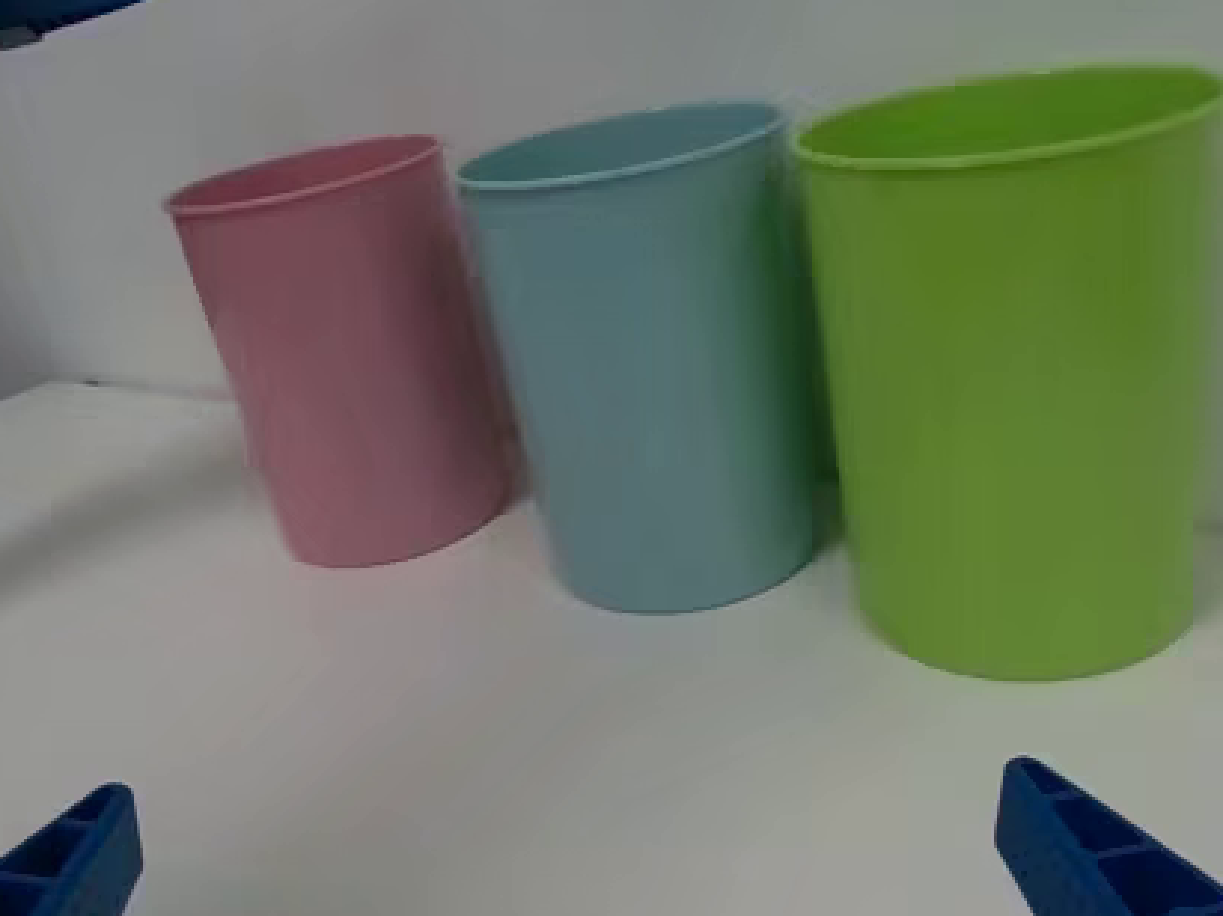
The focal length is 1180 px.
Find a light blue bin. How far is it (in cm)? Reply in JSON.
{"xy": [647, 352], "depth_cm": 50.6}
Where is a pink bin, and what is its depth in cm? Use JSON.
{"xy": [352, 352], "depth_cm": 62.7}
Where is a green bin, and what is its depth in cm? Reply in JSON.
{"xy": [1025, 364], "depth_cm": 40.8}
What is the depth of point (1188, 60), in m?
0.45
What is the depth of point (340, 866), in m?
0.47
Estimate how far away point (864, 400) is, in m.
0.46
